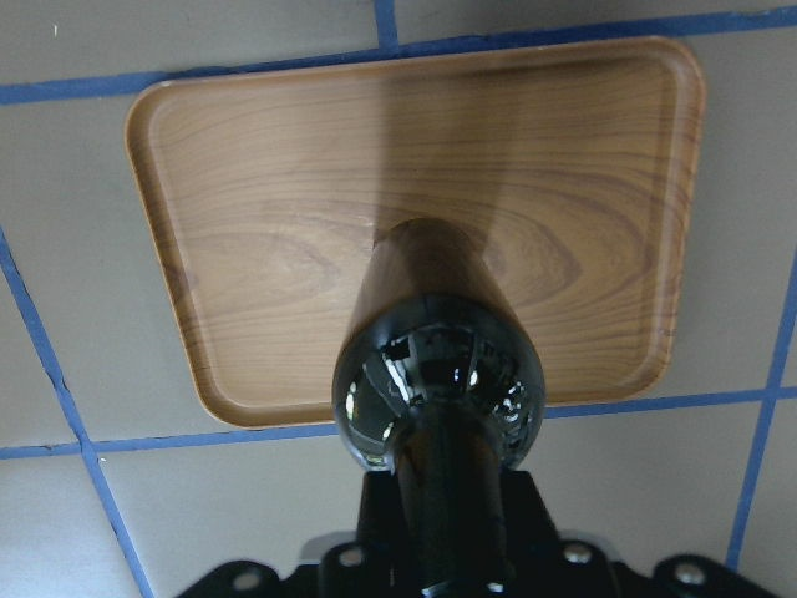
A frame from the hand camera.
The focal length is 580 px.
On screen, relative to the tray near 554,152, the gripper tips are lower.
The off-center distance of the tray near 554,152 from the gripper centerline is 2.9 inches to the right.
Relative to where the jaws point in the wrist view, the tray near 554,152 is 4.8 inches up.
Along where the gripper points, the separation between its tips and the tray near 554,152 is 7.1 inches.
